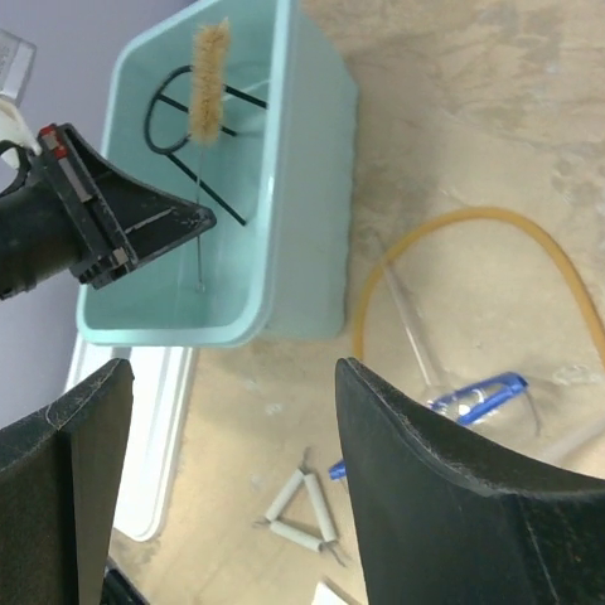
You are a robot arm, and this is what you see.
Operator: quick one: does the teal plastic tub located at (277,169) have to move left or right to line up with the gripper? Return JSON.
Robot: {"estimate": "left"}
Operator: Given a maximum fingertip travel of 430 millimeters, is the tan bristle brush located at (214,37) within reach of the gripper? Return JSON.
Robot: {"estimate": true}
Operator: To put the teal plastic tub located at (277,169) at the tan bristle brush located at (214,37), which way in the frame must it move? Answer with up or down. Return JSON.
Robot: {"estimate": "up"}
